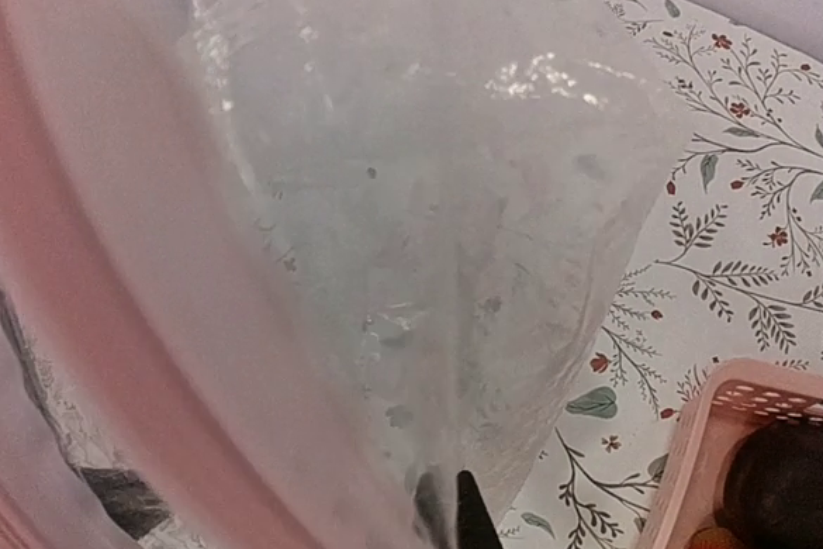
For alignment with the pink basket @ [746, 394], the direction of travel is right.
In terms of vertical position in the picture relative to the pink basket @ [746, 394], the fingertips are further down.
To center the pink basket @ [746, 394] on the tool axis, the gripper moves 0.148 metres to the right and 0.062 metres down.
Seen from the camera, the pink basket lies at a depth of 0.194 metres.
